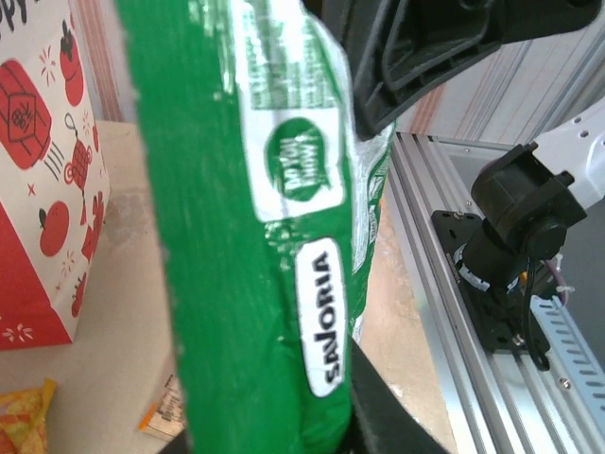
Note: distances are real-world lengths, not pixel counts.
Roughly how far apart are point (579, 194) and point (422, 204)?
0.710ft

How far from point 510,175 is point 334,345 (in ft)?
1.120

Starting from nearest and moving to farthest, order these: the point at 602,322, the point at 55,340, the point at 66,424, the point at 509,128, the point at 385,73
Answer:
the point at 385,73 < the point at 66,424 < the point at 55,340 < the point at 602,322 < the point at 509,128

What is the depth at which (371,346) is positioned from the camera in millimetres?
348

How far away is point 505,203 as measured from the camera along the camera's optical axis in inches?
13.15

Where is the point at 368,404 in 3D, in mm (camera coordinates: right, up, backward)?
(12, -31, -64)

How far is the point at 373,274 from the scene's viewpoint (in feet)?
1.349

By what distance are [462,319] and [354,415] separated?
367mm

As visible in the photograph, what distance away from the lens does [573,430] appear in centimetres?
31.7

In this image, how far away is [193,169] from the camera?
4.7cm

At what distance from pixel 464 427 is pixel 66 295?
34.5cm

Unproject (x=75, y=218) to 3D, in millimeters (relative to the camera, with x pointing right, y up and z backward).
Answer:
(-178, 4, -290)

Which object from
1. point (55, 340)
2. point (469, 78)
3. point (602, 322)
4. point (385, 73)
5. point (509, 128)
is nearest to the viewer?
point (385, 73)

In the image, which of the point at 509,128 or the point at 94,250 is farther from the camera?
the point at 509,128

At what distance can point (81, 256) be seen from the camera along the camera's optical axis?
0.309 metres

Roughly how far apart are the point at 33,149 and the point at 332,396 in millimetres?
244

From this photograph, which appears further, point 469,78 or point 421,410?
point 469,78

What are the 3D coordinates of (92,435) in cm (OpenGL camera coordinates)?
(-15.0, -15.3, -26.4)

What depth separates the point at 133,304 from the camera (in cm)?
34.3

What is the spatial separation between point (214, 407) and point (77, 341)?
0.321 m

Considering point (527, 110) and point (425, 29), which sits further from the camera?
point (527, 110)

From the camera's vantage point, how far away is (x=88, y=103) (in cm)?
31.4

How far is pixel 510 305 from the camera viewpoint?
39.1 cm
